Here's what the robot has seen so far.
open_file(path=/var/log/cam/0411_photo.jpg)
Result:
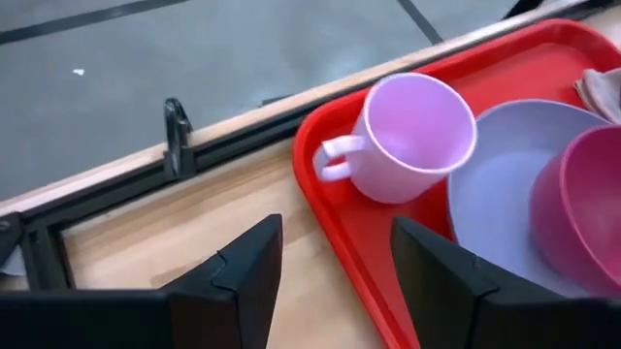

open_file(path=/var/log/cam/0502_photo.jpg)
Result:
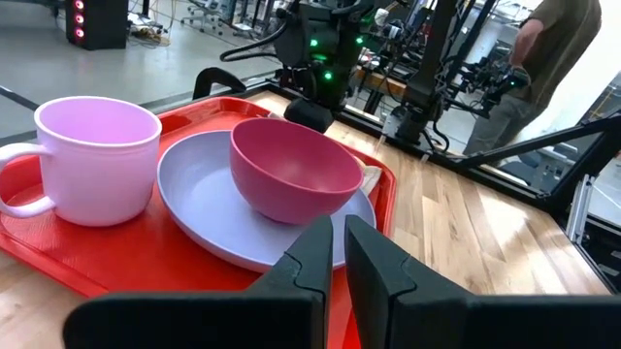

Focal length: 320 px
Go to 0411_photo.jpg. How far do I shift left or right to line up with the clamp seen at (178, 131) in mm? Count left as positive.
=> 127
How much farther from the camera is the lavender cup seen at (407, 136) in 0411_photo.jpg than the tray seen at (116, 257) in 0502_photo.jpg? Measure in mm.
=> 44
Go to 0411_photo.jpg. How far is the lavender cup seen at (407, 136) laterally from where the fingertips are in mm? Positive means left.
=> -81
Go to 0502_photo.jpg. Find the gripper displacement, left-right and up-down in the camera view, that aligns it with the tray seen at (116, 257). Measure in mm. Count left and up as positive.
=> 174, -96
